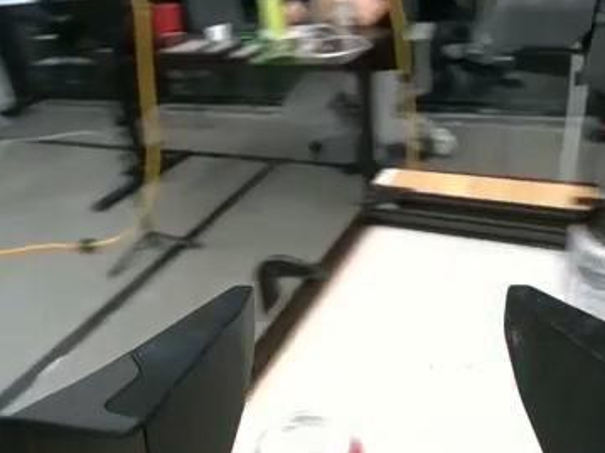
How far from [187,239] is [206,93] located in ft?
6.53

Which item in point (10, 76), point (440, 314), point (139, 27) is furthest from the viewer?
point (10, 76)

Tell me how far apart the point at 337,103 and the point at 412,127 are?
0.59m

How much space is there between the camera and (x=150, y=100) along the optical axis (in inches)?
100.86

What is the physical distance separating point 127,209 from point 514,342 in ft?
9.75

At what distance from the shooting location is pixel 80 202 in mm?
3079

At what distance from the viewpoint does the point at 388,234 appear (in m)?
0.70

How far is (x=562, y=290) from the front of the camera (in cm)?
56.5

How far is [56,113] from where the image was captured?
184.59 inches

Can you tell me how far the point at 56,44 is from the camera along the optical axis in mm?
2397

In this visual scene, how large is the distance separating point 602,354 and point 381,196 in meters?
0.69

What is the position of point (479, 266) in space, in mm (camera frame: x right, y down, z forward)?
(204, 46, 620)

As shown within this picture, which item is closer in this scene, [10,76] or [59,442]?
[59,442]

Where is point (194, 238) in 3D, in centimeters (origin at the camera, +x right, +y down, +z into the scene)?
(-50.0, 5.4, 257.0)

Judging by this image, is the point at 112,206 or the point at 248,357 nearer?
the point at 248,357

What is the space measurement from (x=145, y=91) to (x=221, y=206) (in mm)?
671

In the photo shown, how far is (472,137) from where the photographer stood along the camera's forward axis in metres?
3.05

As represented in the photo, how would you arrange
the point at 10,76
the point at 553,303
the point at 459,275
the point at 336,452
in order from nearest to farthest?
the point at 553,303, the point at 336,452, the point at 459,275, the point at 10,76

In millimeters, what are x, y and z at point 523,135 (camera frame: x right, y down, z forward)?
(1235, -509, 2981)

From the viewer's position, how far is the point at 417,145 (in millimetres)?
2821

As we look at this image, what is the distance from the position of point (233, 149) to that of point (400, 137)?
1.24m

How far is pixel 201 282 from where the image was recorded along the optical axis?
2244 millimetres
